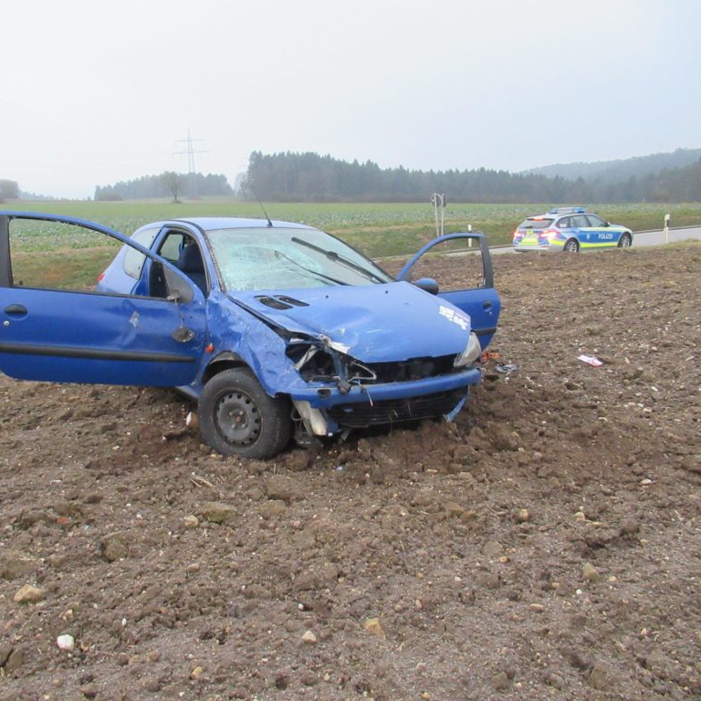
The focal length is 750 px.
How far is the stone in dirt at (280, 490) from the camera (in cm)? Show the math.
Opposite edges: (264, 489), (294, 489)
True size ≈ 17.3 cm
Size in the image = 294 - 264 = 30 px
Depth = focal length · true size / size in the image = 750 · 17.3 / 30 = 432.5 cm
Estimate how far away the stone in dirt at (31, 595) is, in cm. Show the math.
Opposite edges: (14, 594), (46, 594)
True size ≈ 13.9 cm
Size in the image = 46 - 14 = 32 px
Depth = focal length · true size / size in the image = 750 · 13.9 / 32 = 325.8 cm
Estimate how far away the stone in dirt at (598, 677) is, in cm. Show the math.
Opposite edges: (597, 661), (598, 689)
True size ≈ 10.3 cm
Size in the image = √((598 - 597)² + (689 - 661)²) = 28 px
Depth = focal length · true size / size in the image = 750 · 10.3 / 28 = 275.9 cm
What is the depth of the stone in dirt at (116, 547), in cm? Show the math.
Opposite edges: (114, 533), (114, 561)
True size ≈ 14.1 cm
Size in the image = 561 - 533 = 28 px
Depth = focal length · true size / size in the image = 750 · 14.1 / 28 = 377.7 cm
